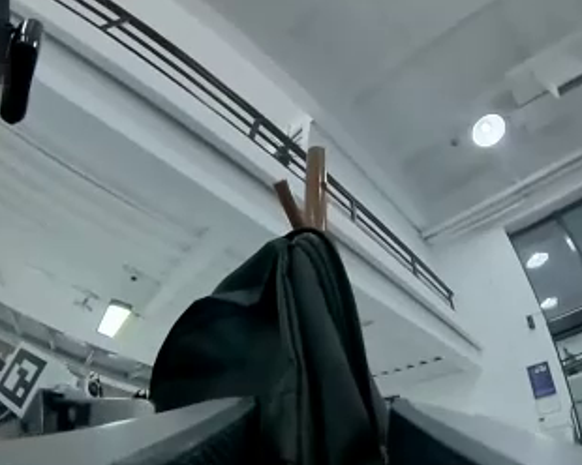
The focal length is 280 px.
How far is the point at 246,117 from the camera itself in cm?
247.7

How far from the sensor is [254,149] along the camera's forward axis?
1.71m

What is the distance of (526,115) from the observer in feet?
11.17

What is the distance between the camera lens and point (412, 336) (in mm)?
2497

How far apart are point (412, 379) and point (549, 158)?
4467mm

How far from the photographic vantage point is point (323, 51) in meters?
3.98

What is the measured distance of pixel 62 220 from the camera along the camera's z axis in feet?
6.60

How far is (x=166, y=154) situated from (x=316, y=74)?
367.4 cm

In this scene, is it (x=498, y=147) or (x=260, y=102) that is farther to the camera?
(x=498, y=147)

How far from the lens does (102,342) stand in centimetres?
82.9

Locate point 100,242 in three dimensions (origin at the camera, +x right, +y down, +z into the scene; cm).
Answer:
(-158.2, 5.6, 217.2)

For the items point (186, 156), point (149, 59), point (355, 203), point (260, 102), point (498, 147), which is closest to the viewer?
point (186, 156)

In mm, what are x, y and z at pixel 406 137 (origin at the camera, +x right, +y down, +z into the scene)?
(1984, -1702, 4665)

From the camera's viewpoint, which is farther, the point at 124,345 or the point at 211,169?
the point at 211,169

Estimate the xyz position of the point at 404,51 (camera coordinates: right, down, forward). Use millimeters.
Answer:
(1646, -2803, 3795)

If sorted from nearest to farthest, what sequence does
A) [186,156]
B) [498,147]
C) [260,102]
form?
[186,156] < [260,102] < [498,147]

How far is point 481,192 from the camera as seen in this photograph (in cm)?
464.5

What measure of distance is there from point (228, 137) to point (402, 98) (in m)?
3.81

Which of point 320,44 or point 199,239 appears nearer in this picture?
point 199,239

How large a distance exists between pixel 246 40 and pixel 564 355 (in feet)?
19.09

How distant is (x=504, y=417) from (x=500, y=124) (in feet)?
12.86

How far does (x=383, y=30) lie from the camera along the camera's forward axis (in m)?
3.66

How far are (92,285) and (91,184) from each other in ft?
4.50
